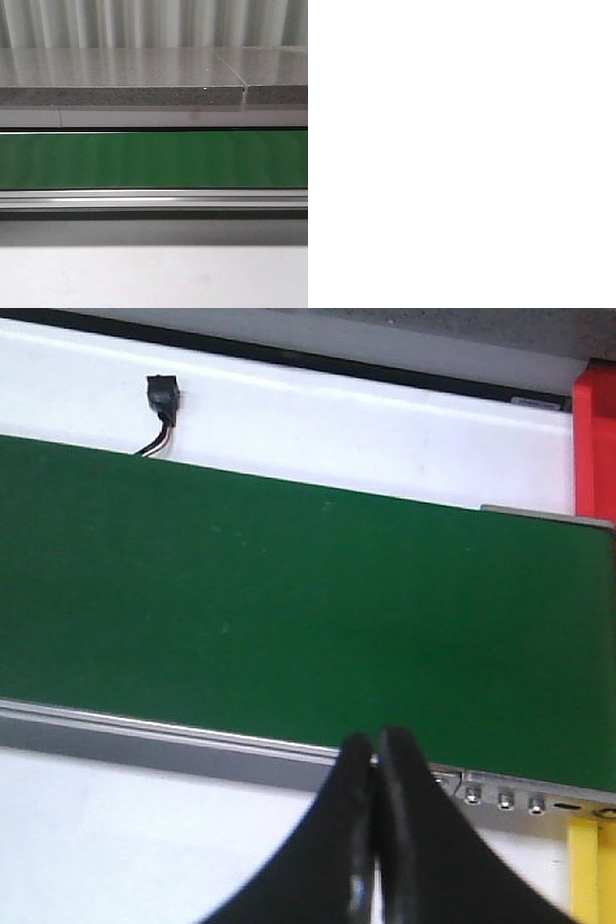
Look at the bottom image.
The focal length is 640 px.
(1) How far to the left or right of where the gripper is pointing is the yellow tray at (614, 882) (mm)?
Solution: right: 116 mm
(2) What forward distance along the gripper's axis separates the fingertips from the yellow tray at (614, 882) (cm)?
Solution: 15.9 cm
